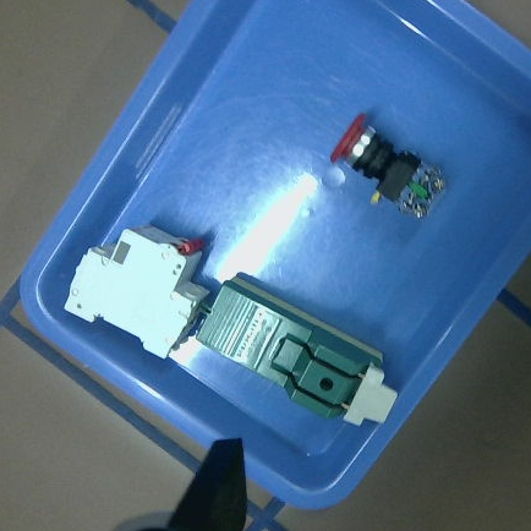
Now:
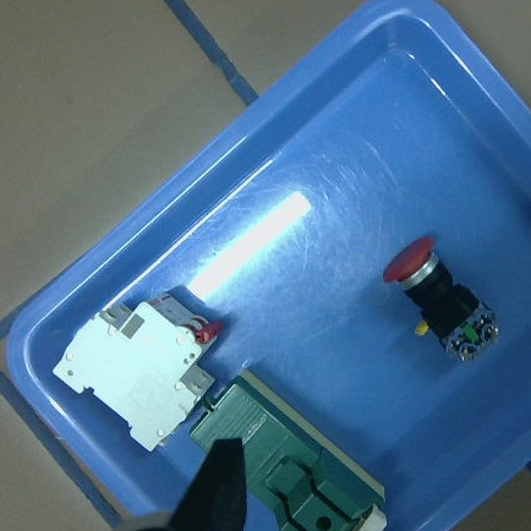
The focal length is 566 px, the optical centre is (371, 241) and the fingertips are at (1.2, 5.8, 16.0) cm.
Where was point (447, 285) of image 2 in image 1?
[387, 152]
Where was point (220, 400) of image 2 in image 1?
[215, 302]
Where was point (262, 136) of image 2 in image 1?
[191, 59]
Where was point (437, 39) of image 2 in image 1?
out of view
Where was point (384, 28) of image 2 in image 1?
out of view
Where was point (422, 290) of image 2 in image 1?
[366, 161]
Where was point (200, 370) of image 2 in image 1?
[194, 284]
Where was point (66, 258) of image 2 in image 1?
[56, 216]
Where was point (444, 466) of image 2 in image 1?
[427, 318]
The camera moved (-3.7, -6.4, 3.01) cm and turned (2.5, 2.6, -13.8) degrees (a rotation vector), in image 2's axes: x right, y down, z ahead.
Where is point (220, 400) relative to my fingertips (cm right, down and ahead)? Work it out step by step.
In image 1: (215, 302)
Lens distortion: small
With the camera's turn undone = (215, 302) rotated by (-2.5, -2.6, 13.8) degrees = (173, 285)
Parallax in y = 285 - 400 = -115 px
Pixels from centre = 285 - 241 = 44 px
Depth = (focal length · move down - pixels from centre · move ahead) / parallax = (566 · (-6.4) - 44 · 3.01) / (-115) = (-3622.4 - 132.44) / (-115) = -3754.84 / (-115) = 32.7 cm
Right of the camera = (x - centre x) · depth / focal length = (220 - 371) · 32.7 / 566 = -8.7 cm
Down from the camera = (y - centre y) · depth / focal length = (400 - 241) · 32.7 / 566 = 9.2 cm
Offset = (right, down, depth) - fingertips = (-8.7, 9.2, 32.7) - (1.2, 5.8, 16.0) = (-9.9, 3.4, 16.7) cm
Would closing now pinch that exact spot? no
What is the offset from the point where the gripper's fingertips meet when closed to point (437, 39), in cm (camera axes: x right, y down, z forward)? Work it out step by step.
In image 1: out of view, so can't triangulate
Depth ≈ 30.2 cm
Right of the camera = (x - centre x) · depth / focal length = (437 - 371) · 30.2 / 566 = 3.5 cm
Down from the camera = (y - centre y) · depth / focal length = (39 - 241) · 30.2 / 566 = -10.8 cm
Offset = (right, down, depth) - fingertips = (3.5, -10.8, 30.2) - (1.2, 5.8, 16.0) = (2.3, -16.6, 14.2) cm
Would closing now pinch that exact spot? no
